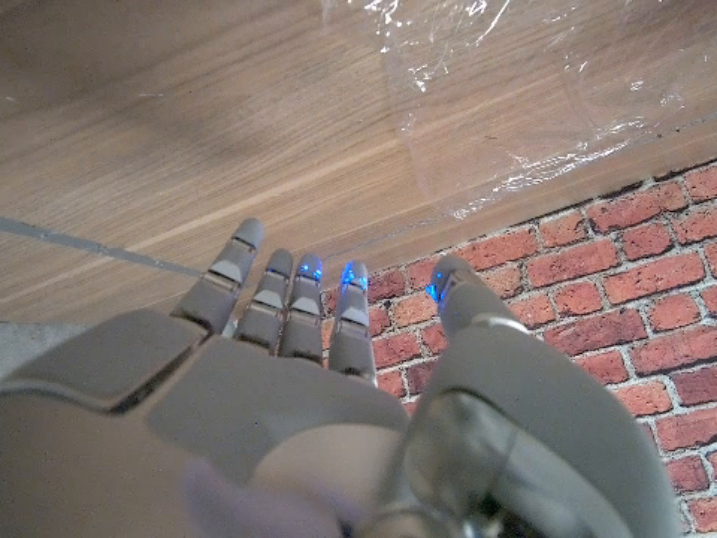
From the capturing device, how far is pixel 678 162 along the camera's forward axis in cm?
68.4

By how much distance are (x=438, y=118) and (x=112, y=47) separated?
0.220 m

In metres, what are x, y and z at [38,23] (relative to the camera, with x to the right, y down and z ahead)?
(-0.125, -0.088, 0.124)

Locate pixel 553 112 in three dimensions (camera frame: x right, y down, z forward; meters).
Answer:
(0.181, -0.135, 0.330)

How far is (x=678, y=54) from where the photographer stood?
307mm

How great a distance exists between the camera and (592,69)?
28.5 cm

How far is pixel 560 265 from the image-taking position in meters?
0.736

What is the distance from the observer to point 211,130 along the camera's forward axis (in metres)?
0.206

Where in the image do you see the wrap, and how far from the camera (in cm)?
[480,44], 21.5 cm

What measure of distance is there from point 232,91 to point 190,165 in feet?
0.227

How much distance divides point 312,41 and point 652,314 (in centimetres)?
82.4

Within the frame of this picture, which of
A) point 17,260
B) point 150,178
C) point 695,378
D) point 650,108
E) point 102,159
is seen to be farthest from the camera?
point 695,378

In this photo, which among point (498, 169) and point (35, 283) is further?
point (498, 169)

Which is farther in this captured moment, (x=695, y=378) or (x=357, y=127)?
(x=695, y=378)

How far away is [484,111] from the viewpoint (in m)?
0.289

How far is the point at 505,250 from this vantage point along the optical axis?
75.6 cm

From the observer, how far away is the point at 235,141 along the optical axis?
0.222 metres

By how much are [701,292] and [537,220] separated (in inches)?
12.51
